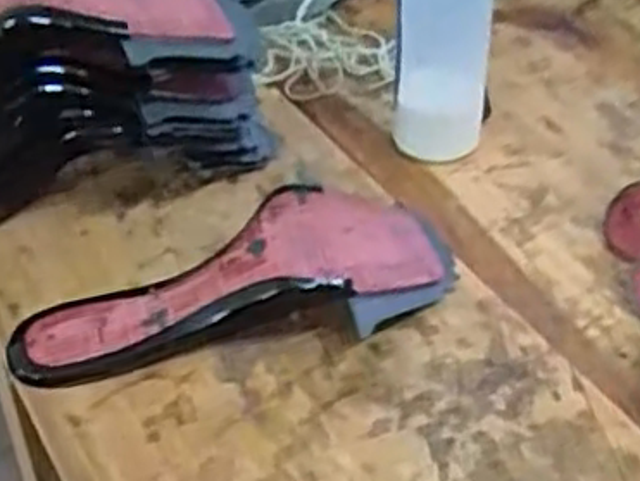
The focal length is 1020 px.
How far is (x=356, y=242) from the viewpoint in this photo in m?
0.555

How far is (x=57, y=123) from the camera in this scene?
59.0cm

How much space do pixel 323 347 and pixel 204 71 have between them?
0.531ft

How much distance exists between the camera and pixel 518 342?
543mm

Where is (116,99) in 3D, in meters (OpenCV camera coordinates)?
(-0.114, -0.080, 0.572)

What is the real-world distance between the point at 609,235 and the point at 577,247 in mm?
21

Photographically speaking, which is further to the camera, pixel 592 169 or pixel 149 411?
pixel 592 169

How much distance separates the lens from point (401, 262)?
563mm

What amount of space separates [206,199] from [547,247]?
0.693 feet

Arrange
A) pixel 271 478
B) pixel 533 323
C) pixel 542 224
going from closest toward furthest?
pixel 271 478
pixel 533 323
pixel 542 224

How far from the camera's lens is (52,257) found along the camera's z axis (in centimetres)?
58.7

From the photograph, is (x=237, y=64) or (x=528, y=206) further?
(x=528, y=206)

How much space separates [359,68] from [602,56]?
19.1 centimetres

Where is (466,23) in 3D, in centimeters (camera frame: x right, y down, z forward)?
(8.9, -13.3, 61.3)

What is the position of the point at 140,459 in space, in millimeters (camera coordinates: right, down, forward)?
(-84, 103, 486)

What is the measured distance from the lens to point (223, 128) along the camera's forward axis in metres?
0.600

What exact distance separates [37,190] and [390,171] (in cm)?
22.0

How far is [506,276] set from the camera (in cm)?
58.3

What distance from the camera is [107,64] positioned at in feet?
1.796

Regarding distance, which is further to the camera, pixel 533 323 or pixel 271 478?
pixel 533 323

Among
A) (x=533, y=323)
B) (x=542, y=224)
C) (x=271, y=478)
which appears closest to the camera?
(x=271, y=478)

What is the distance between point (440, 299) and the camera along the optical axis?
563 millimetres

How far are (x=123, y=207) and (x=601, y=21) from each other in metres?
0.424
